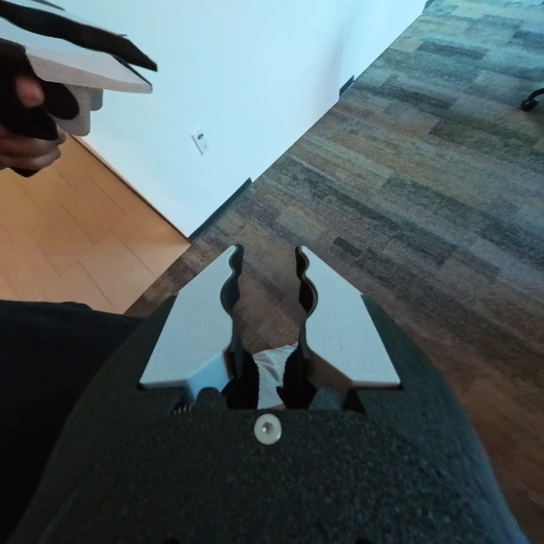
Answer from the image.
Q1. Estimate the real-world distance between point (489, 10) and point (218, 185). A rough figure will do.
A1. approximately 2.5 meters

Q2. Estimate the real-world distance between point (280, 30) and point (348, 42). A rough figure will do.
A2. approximately 0.7 meters

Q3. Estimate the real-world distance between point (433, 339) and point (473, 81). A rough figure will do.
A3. approximately 1.8 meters

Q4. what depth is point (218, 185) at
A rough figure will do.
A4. approximately 1.4 meters

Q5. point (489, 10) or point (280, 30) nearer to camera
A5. point (280, 30)

